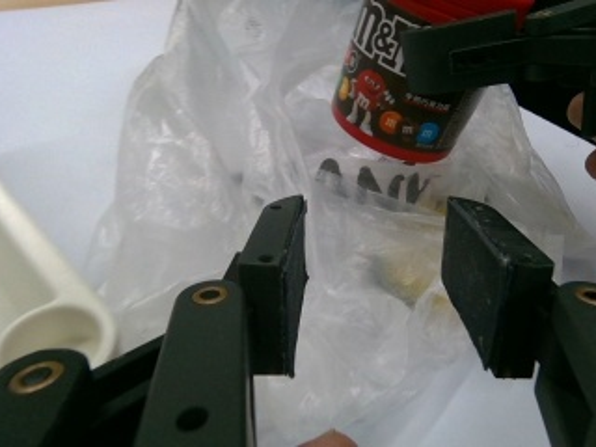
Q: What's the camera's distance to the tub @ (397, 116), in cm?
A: 16.6
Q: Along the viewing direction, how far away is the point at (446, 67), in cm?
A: 13.8
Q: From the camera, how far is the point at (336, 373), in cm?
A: 15.7
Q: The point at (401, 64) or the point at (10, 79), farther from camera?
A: point at (10, 79)
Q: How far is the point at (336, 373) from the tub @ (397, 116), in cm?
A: 10.7
